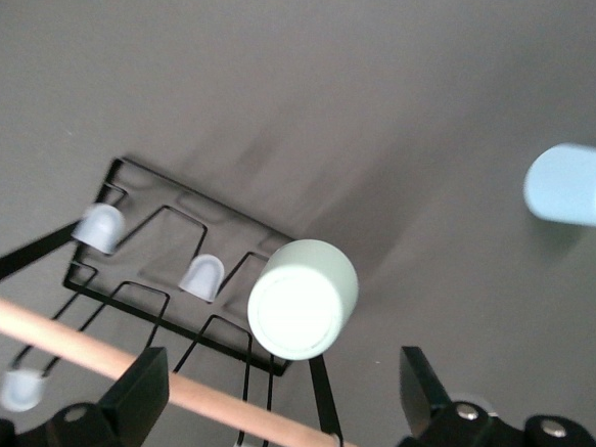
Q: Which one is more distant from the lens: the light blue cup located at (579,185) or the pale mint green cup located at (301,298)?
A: The light blue cup
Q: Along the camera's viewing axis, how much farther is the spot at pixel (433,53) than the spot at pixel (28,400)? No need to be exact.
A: 13 cm
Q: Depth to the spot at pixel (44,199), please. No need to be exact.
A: 35 cm
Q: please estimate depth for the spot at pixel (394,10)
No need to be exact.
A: 35 cm
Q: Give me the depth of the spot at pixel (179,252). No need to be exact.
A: 37 cm
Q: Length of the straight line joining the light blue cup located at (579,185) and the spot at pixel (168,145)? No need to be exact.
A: 36 cm
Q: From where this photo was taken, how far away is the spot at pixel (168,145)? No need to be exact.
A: 35 cm
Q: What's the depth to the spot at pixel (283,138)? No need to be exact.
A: 36 cm
